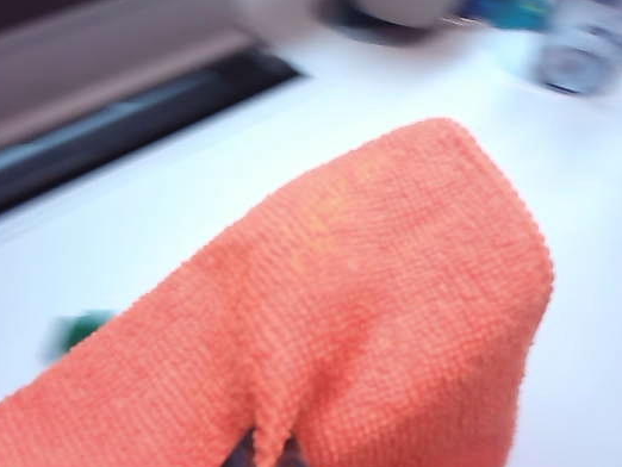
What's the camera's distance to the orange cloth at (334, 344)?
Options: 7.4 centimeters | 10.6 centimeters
10.6 centimeters
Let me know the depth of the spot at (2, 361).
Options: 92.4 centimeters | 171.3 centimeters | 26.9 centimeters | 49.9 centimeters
26.9 centimeters
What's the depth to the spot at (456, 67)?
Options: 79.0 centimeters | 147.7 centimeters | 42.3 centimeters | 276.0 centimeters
42.3 centimeters
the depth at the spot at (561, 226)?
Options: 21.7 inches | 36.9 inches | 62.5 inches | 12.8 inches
12.8 inches
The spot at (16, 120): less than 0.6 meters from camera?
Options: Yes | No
Yes
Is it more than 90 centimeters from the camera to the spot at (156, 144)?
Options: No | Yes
No
